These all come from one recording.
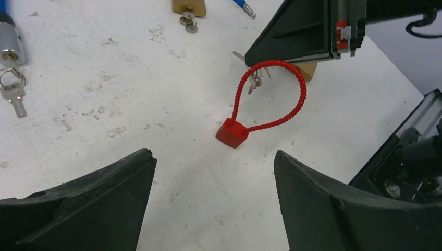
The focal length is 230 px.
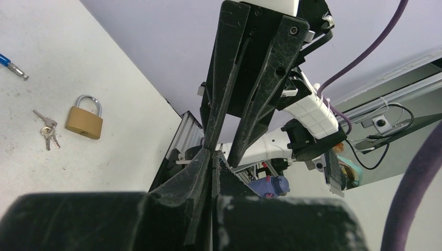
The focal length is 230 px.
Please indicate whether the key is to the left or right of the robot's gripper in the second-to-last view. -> left
